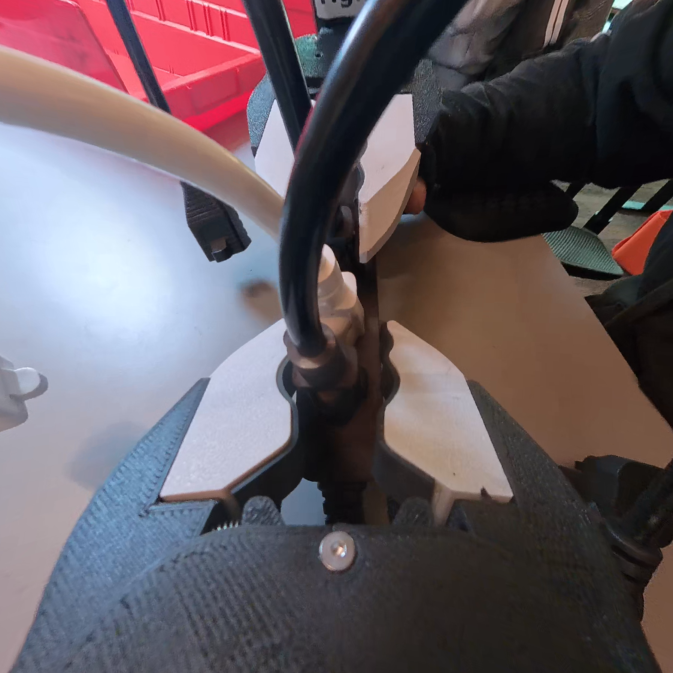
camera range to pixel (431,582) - 4.5 cm
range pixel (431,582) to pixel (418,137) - 15.4 cm
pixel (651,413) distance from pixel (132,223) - 40.5 cm
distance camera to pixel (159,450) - 7.0 cm
